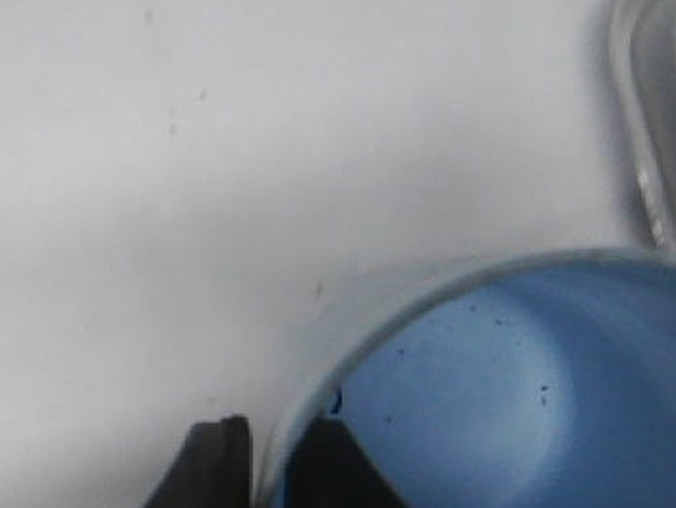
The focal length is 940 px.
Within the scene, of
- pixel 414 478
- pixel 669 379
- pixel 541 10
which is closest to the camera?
pixel 669 379

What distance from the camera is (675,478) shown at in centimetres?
16.5

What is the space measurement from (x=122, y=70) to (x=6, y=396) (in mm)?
75

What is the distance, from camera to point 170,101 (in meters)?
0.206

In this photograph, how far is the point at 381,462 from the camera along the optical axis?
19.3 centimetres

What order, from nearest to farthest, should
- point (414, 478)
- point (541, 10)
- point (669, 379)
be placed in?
1. point (669, 379)
2. point (414, 478)
3. point (541, 10)

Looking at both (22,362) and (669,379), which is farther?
(22,362)

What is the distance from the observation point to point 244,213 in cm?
20.7

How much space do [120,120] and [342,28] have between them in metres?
0.053

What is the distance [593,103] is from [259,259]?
8.3 cm

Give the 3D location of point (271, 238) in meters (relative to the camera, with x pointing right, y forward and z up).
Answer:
(-0.015, 0.208, 0.003)

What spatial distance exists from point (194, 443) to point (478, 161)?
4.78 inches

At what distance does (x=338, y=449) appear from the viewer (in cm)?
10.9

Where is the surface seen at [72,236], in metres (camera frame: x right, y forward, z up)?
(-0.057, 0.201, 0.004)

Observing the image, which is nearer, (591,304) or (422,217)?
(591,304)

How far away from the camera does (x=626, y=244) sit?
0.220 meters

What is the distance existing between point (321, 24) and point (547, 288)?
0.077 m

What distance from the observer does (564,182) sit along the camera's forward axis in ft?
0.717

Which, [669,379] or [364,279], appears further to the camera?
[364,279]

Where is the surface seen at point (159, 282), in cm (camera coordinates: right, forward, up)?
(-3.9, 20.3, -0.6)

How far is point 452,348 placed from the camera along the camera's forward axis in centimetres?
19.4

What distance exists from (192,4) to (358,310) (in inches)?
2.99

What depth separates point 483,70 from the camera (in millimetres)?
217
